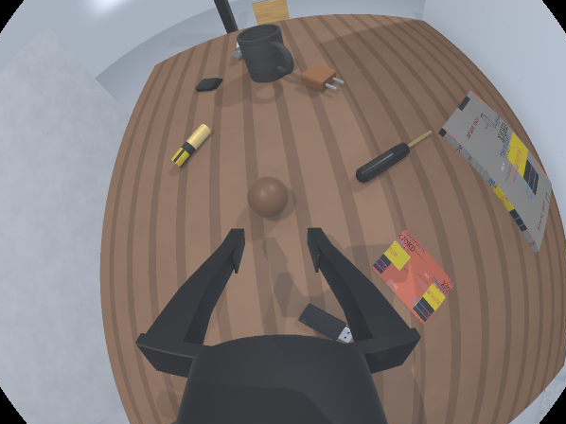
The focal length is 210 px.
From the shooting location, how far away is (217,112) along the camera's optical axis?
276 millimetres

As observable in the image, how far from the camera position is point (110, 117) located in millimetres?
458

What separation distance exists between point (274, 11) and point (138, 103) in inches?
65.29

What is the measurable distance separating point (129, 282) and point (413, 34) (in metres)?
0.735

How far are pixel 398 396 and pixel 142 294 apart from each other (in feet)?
1.045

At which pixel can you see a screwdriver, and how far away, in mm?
[385, 160], 191 mm

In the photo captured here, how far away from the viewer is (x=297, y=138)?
236mm

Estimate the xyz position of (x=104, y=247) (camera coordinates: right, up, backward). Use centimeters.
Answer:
(-28.4, -5.7, -24.1)

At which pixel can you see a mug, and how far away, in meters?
(264, 53), 0.228 meters

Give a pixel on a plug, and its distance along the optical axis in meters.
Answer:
[325, 324], 0.162 meters

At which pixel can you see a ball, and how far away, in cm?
[268,197], 17.6 cm

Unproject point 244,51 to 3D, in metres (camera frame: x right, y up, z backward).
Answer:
(-0.054, 0.226, -0.229)

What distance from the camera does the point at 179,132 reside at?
10.97 inches

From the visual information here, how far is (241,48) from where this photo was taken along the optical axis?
22.6 centimetres

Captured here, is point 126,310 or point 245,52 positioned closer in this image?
point 126,310

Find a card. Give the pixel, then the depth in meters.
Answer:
(414, 276), 0.167 meters

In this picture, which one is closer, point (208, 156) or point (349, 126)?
point (349, 126)

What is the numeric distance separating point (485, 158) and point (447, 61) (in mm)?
263

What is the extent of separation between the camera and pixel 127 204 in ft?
0.837

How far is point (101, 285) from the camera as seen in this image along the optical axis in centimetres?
22.2

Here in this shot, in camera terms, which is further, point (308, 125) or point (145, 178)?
point (145, 178)

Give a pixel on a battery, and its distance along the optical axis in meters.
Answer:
(191,145), 0.244 meters

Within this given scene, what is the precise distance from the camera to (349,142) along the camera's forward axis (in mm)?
223
